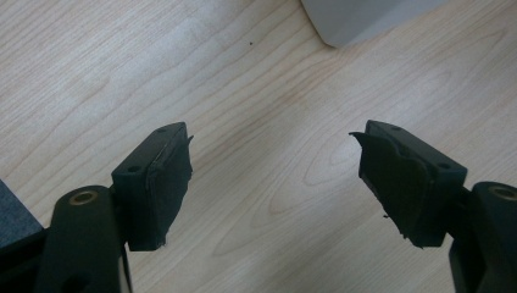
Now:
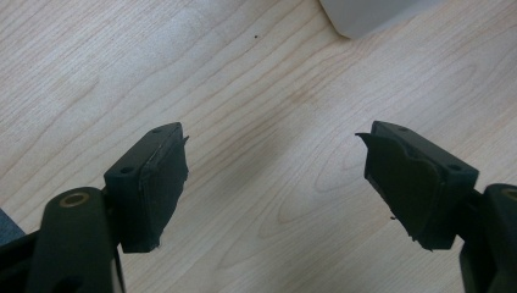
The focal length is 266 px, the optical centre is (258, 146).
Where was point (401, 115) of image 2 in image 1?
[383, 116]
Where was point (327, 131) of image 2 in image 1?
[315, 129]
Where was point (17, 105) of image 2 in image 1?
[35, 101]
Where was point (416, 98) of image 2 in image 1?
[396, 100]
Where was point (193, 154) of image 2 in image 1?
[192, 148]
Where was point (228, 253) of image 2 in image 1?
[223, 241]
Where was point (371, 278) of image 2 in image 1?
[357, 269]
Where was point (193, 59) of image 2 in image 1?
[194, 62]
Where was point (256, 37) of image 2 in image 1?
[251, 44]
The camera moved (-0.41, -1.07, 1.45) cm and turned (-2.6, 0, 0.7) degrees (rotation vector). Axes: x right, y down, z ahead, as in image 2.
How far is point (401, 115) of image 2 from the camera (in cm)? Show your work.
Match in image 1: (383, 116)
Lens distortion: small
Without the rotation = (383, 116) rotated by (2.6, 0, -0.7) degrees = (383, 102)
Parallax in x = 383 - 401 = -18 px
Pixels from centre = 383 - 258 = 125 px
Depth = (focal length * move right - pixels from centre * move ahead) / parallax = (266 * (-0.41) - 125 * 1.45) / (-18) = (-109.06 - 181.25) / (-18) = -290.31 / (-18) = 16.1 cm
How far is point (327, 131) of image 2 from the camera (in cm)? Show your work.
Match in image 1: (315, 129)
Lens distortion: small
Without the rotation = (315, 129) rotated by (2.6, 0, -0.7) degrees = (315, 116)
Parallax in y = 116 - 131 = -15 px
Pixels from centre = 116 - 146 = -30 px
Depth = (focal length * move down - pixels from centre * move ahead) / parallax = (266 * (-1.07) - (-30) * 1.45) / (-15) = (-284.62 - (-43.5)) / (-15) = -241.12 / (-15) = 16.1 cm
